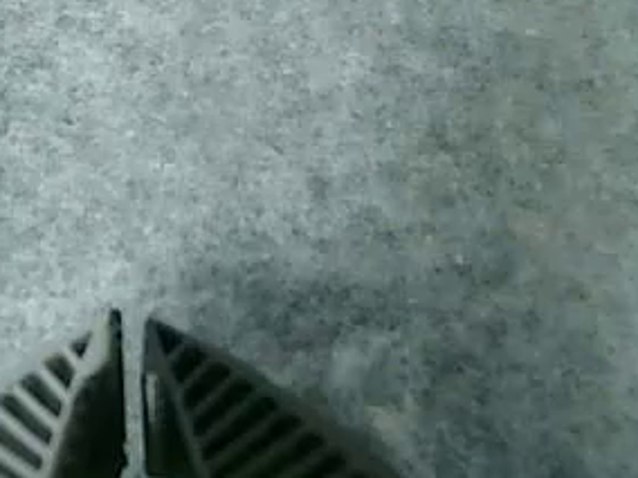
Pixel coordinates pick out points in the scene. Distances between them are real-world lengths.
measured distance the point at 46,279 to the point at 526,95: 8.3 cm
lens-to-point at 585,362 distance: 16.0 cm
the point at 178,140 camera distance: 16.3 cm
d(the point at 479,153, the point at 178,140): 4.9 cm
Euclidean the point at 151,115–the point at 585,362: 7.8 cm
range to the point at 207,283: 15.8 cm
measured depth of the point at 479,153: 16.6 cm
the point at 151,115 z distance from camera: 16.4 cm
